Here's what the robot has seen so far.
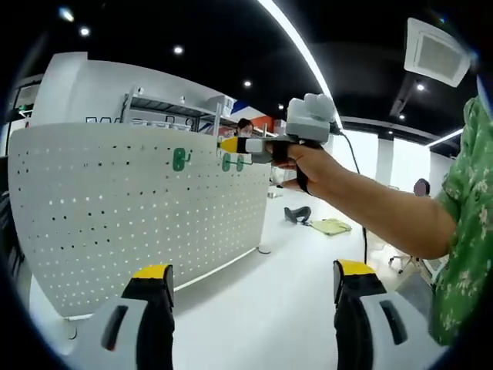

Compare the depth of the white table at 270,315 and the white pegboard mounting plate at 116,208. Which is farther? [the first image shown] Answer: white table
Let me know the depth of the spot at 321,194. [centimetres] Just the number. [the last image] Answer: 22.1
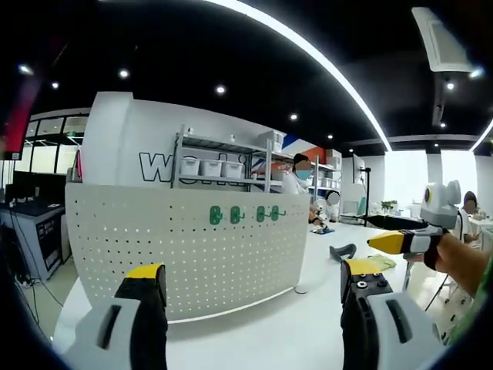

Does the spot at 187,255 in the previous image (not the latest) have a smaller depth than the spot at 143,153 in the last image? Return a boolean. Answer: True
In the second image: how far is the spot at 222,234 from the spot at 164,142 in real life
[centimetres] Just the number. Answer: 256.1
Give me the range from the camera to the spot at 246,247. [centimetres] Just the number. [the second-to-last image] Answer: 54.1
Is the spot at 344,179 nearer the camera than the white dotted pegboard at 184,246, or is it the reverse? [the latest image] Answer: white dotted pegboard at 184,246
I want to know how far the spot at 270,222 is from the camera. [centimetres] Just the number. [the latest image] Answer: 45.5
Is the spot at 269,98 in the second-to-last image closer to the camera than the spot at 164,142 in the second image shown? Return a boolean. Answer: False
